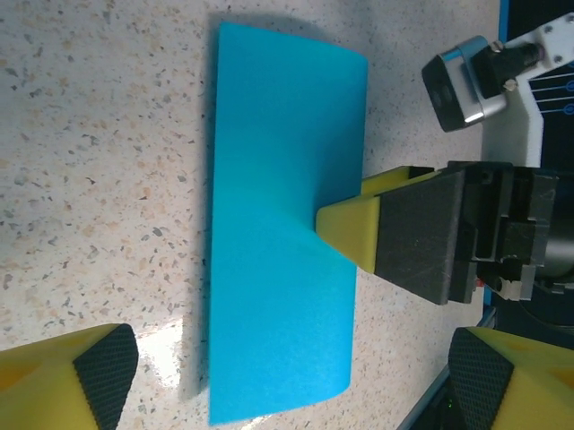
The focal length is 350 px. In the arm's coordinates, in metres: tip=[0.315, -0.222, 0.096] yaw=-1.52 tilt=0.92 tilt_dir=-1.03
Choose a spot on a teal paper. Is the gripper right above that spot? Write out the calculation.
Teal paper: pixel (291, 93)
Going straight down, the gripper lands at: (141, 283)
Error right in the image ≈ 0.071 m
Error up in the image ≈ 0.089 m
Image right, in the arm's axes = (cos(yaw), sin(yaw)) = (cos(-1.52), sin(-1.52)) = (0.051, -0.999)
Image up, in the arm's axes = (-sin(yaw), cos(yaw)) = (0.999, 0.051)
Move = error right × image right + error up × image up = 0.071 × (0.051, -0.999) + 0.089 × (0.999, 0.051) = (0.093, -0.066) m
New position = tip + move = (0.315, -0.222) + (0.093, -0.066) = (0.408, -0.288) m
Length of the move = √(0.093² + (-0.066)²) = 0.114 m
Lined up (within 0.02 m)? 0.114 ≥ 0.02, so no
